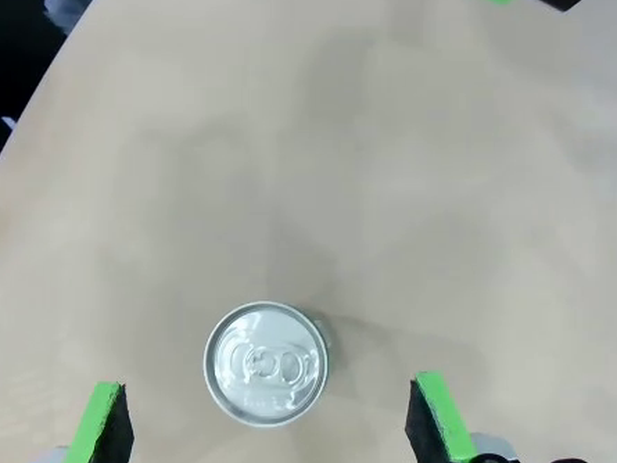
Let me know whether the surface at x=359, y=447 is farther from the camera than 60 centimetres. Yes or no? no
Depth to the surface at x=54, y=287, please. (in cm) 35.4 centimetres or so.
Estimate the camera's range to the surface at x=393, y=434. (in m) It's about 0.312 metres away.
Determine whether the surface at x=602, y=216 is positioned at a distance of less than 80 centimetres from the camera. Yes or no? yes
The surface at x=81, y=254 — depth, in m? Roughly 0.356 metres.
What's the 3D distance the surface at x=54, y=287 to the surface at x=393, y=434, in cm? I'd say 27.3 centimetres.
